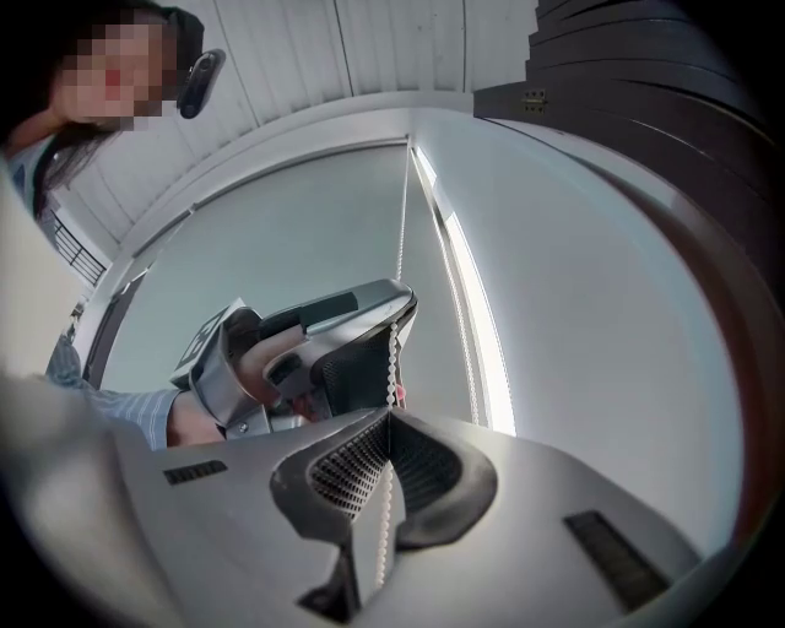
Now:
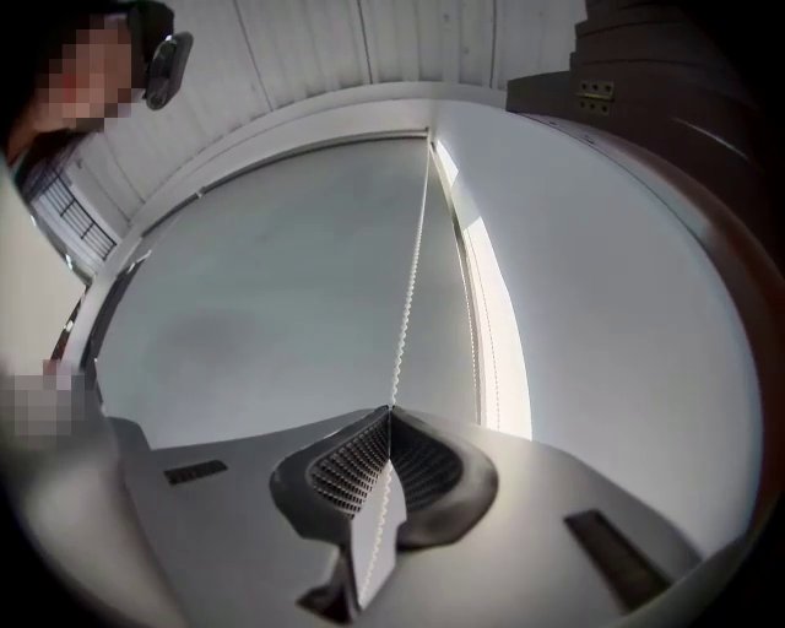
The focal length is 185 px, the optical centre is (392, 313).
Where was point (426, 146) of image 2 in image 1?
[406, 152]
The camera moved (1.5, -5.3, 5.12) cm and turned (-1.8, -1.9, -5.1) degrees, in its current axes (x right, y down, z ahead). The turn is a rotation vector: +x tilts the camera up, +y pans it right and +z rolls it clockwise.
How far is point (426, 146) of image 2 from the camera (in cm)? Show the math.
Same point in image 1: (406, 152)
Lens distortion: too large to triangulate
Depth by eye ≈ 70.6 cm
